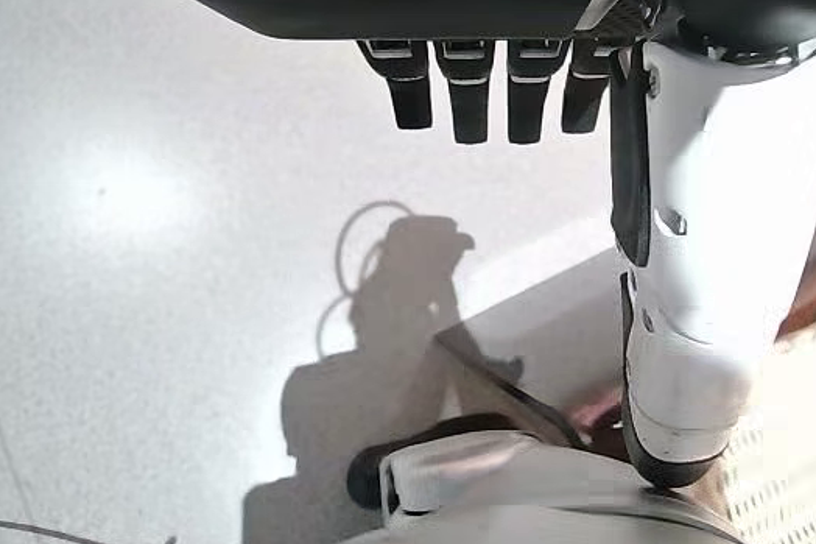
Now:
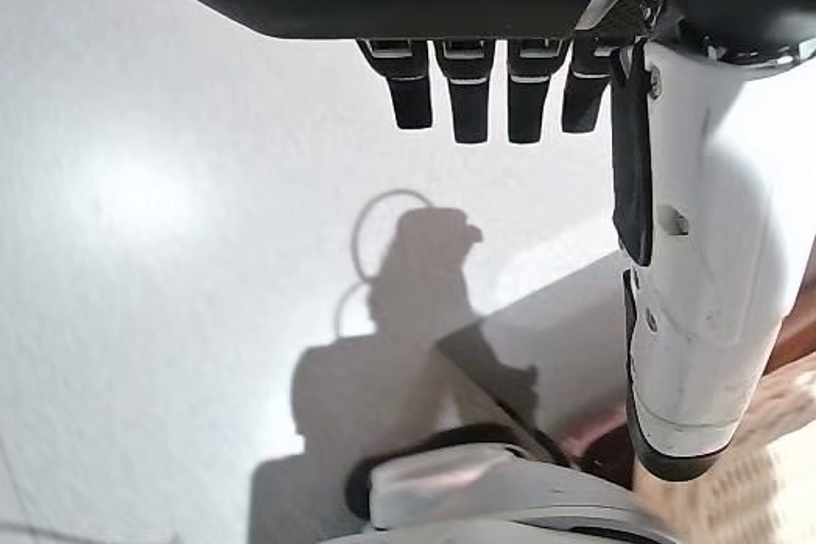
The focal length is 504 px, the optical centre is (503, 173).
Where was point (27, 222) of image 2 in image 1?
[29, 208]
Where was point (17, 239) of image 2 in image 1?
[19, 225]
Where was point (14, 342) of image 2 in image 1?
[14, 328]
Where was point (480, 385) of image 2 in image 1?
[481, 377]
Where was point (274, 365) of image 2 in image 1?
[276, 355]
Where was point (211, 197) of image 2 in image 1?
[214, 186]
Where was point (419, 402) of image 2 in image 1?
[420, 393]
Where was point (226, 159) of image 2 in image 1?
[230, 149]
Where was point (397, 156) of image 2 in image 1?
[401, 149]
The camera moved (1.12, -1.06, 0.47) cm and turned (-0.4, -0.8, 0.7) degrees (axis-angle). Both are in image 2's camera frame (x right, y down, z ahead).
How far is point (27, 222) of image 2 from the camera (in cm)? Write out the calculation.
In image 1: (29, 208)
Lens distortion: small
Without the rotation = (29, 208) rotated by (0.4, 0.8, -0.7) degrees = (43, 210)
Disparity in x = 43 - 27 = 16 px
Pixels from centre = 43 - 503 = -460 px
Depth = (focal length · move right - pixels from centre · move ahead) / disparity = (504 · 1.12 - (-460) · 0.47) / 16 = (564.48 - (-216.2)) / 16 = 780.68 / 16 = 48.8 cm
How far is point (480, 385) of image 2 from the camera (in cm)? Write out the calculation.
In image 1: (481, 377)
Lens distortion: small
Without the rotation = (481, 377) rotated by (0.4, 0.8, -0.7) degrees = (491, 373)
Disparity in y = 373 - 385 = -12 px
Pixels from centre = 373 - 173 = 200 px
Depth = (focal length · move down - pixels from centre · move ahead) / disparity = (504 · (-1.06) - 200 · 0.47) / (-12) = (-534.24 - 94) / (-12) = -628.24 / (-12) = 52.4 cm
